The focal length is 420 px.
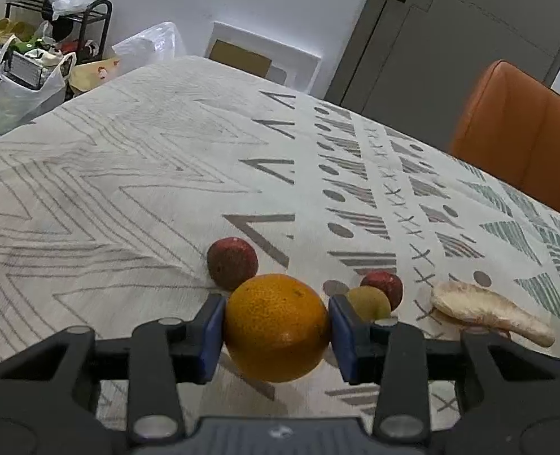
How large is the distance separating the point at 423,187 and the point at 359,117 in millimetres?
152

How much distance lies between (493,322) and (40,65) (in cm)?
159.0

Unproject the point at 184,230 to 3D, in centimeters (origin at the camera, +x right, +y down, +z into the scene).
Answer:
(-5.2, 0.2, 22.5)

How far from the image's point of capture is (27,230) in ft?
0.603

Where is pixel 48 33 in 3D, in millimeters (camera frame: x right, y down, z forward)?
(-988, -809, 1446)

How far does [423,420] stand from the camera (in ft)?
0.206

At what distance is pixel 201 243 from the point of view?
0.223 metres

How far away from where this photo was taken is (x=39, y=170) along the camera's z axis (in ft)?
0.716

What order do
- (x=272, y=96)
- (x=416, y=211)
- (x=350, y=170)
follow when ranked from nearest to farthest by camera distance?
(x=416, y=211)
(x=350, y=170)
(x=272, y=96)

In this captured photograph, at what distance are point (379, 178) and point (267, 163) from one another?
113mm

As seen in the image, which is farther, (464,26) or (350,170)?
(464,26)

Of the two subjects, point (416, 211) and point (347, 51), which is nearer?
point (416, 211)

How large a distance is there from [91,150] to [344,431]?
0.247 metres

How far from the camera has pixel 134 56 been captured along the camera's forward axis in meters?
1.416

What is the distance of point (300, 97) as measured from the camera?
1.571 feet

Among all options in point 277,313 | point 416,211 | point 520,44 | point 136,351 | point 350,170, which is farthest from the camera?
point 520,44

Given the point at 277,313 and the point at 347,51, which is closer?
the point at 277,313

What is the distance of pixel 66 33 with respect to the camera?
1.478 m

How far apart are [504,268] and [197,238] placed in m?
0.258

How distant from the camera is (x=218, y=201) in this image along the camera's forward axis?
0.255m

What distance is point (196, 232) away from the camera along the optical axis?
227 mm

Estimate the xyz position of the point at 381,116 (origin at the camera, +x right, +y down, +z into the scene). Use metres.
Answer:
(0.429, -0.465, 1.696)

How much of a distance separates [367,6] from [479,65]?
1.744 feet
